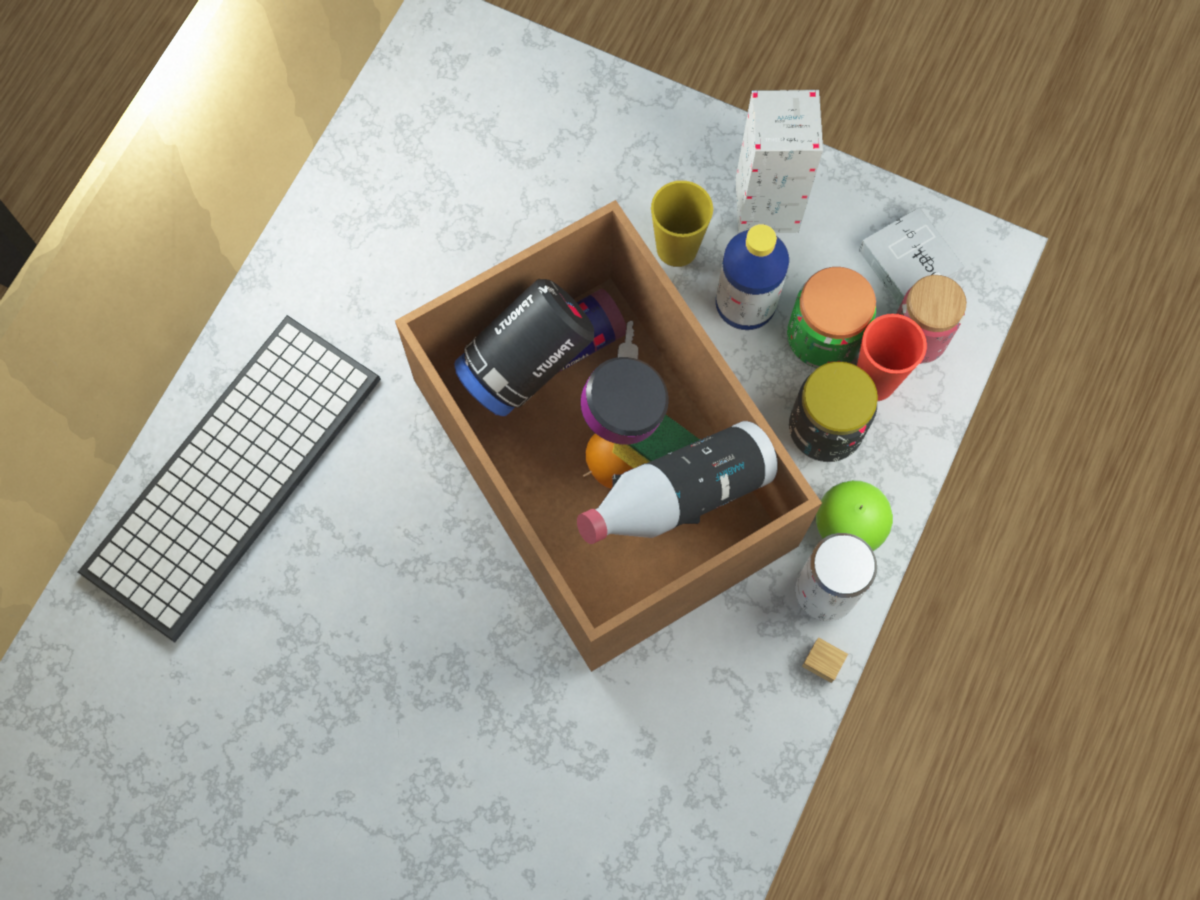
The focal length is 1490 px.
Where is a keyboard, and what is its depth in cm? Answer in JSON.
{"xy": [229, 478], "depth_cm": 159.7}
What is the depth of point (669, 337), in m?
1.589
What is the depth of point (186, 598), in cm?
155.6
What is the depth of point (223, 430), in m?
1.613
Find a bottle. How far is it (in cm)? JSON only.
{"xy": [751, 278], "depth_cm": 155.6}
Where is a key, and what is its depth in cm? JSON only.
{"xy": [628, 346], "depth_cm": 162.2}
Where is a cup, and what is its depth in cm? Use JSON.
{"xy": [891, 352], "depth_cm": 162.2}
